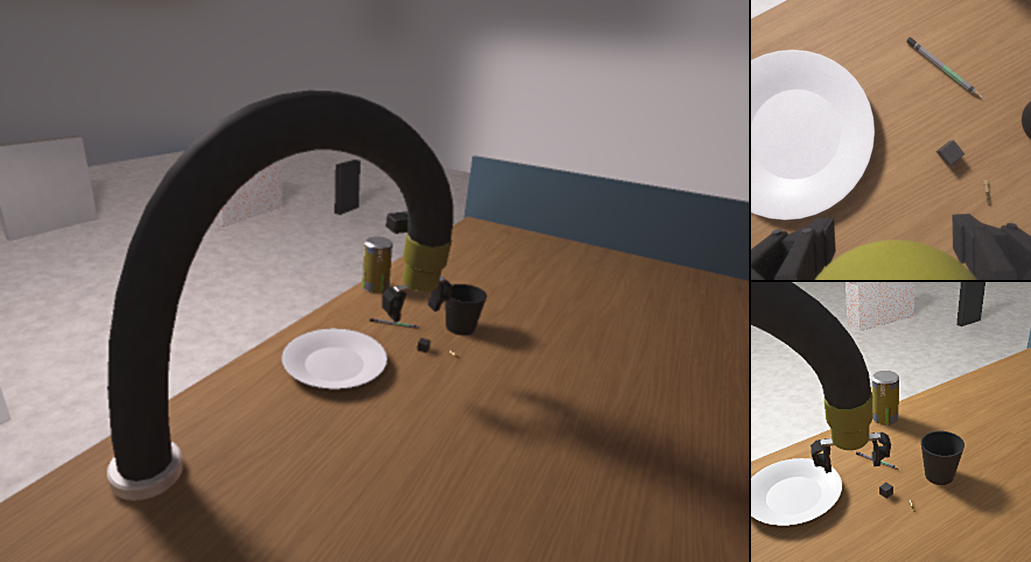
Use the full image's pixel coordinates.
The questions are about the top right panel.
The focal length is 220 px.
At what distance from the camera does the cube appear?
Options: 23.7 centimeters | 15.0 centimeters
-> 23.7 centimeters
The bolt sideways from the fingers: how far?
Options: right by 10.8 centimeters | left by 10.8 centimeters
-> right by 10.8 centimeters
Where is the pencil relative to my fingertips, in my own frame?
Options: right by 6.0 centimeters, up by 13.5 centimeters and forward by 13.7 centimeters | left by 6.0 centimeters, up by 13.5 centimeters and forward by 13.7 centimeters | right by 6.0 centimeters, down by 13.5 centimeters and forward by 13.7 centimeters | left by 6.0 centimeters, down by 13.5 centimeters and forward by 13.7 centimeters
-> right by 6.0 centimeters, up by 13.5 centimeters and forward by 13.7 centimeters
